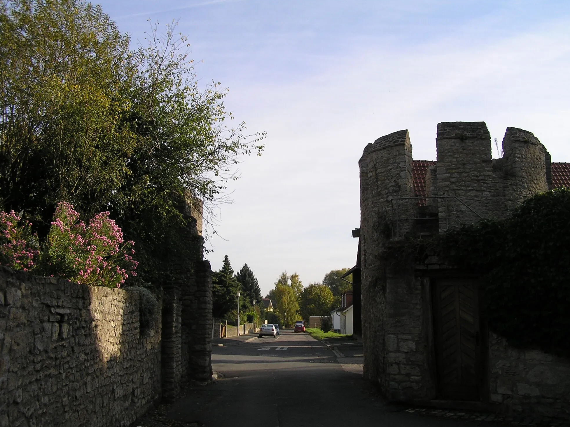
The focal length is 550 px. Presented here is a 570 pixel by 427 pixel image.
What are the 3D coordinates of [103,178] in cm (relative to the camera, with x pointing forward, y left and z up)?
(1207, 396, 76)

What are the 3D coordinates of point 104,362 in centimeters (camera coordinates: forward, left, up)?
(830, 270, -223)

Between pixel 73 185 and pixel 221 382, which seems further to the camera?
pixel 221 382

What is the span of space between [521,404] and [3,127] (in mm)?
11561

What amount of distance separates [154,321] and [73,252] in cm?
407

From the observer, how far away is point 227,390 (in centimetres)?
1487

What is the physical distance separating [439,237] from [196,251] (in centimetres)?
671

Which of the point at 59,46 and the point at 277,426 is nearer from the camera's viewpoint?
the point at 277,426

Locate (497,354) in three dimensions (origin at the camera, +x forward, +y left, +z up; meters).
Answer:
(10.98, -4.23, -2.80)

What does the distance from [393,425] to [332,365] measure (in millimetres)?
11818

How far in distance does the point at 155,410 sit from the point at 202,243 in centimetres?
574

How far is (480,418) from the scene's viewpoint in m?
10.6

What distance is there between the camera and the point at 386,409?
11627mm

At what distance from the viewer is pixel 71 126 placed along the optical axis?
11.6m

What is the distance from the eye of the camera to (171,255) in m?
14.1

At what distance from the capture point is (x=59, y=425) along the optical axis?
6334mm

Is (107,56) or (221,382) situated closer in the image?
(107,56)

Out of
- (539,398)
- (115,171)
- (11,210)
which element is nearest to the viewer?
(11,210)

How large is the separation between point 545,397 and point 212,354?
66.6ft

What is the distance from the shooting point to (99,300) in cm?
808

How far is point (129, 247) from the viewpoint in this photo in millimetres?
12171

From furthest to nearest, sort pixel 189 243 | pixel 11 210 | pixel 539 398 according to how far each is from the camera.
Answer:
1. pixel 189 243
2. pixel 539 398
3. pixel 11 210

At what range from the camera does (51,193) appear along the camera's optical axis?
11.7 metres
